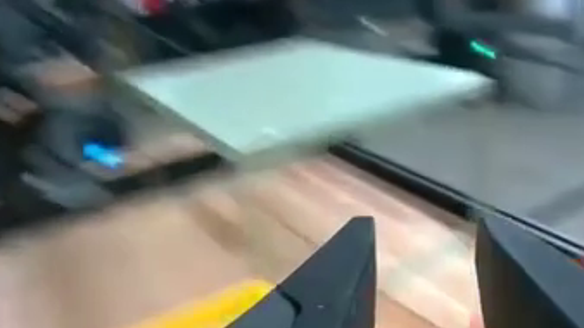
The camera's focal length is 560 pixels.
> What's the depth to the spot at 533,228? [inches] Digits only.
18.8
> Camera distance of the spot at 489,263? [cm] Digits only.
9.6
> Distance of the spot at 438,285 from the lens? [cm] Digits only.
45.7
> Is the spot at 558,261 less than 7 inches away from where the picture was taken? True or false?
True
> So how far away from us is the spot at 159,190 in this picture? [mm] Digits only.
742
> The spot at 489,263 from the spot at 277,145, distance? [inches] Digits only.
11.8
